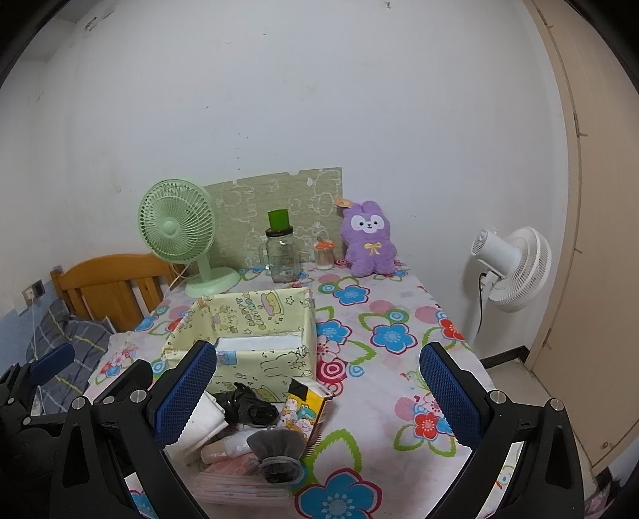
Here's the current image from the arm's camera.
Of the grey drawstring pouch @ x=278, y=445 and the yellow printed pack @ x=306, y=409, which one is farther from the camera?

the yellow printed pack

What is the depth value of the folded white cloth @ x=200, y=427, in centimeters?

21.2 centimeters

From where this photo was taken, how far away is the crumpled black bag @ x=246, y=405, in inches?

9.3 inches

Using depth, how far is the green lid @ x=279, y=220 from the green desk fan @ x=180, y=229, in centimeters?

24.3 centimeters

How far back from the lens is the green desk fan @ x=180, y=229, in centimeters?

49.6 centimeters

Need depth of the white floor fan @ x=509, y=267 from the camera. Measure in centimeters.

58.4 centimeters

